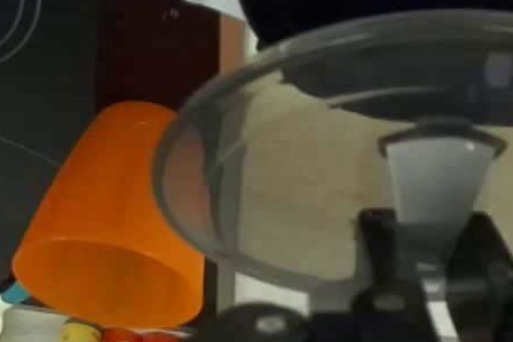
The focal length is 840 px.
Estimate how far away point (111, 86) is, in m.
0.371
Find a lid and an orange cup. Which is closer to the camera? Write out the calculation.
Lid: at (269, 156), depth ~ 15.5 cm
Orange cup: at (107, 264), depth ~ 37.7 cm
Compare the depths: 15.5 < 37.7
Closer: lid
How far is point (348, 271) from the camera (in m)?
0.192
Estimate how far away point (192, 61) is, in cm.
35.1
